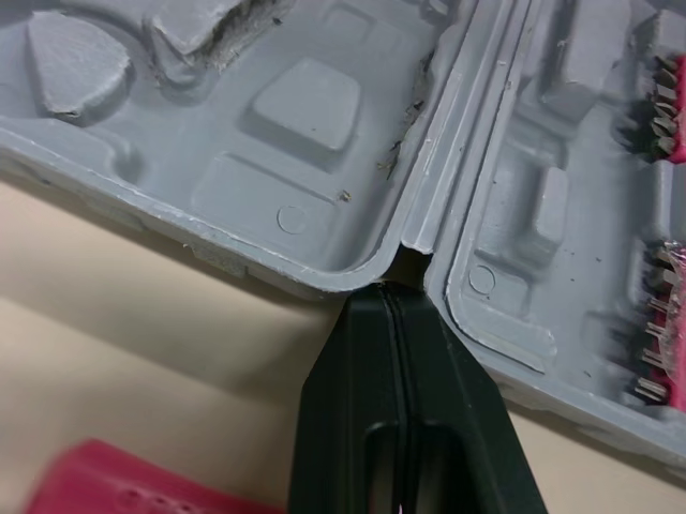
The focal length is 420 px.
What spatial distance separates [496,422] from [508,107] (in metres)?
0.084

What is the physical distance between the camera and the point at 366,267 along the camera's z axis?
0.084 meters

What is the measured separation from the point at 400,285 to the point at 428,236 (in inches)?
0.47

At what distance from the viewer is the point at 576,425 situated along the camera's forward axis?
0.313ft

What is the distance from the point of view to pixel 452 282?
3.44 inches

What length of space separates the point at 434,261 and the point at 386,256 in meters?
0.010

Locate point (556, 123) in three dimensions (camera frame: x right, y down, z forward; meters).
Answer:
(0.064, -0.043, 0.132)

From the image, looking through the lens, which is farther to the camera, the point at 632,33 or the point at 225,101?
the point at 632,33

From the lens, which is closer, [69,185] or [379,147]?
[69,185]

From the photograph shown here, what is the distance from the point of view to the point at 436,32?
134mm

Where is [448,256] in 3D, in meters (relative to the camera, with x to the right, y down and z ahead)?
(0.020, 0.000, 0.090)

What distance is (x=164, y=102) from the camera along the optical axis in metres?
0.104

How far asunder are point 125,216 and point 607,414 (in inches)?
4.31

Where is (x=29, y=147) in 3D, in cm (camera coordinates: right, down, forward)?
(-6.3, -2.2, 8.0)

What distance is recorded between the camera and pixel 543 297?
109mm

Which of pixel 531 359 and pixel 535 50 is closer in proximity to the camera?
pixel 531 359

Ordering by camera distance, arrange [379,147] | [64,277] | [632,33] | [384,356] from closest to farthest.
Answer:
1. [384,356]
2. [64,277]
3. [379,147]
4. [632,33]

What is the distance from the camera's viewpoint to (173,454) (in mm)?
83

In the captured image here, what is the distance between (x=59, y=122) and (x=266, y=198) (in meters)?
0.046

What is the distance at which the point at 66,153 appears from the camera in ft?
0.269

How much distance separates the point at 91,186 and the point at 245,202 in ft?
0.106

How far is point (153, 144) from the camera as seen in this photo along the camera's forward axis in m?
0.100

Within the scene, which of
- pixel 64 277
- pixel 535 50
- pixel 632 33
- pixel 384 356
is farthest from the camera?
pixel 632 33
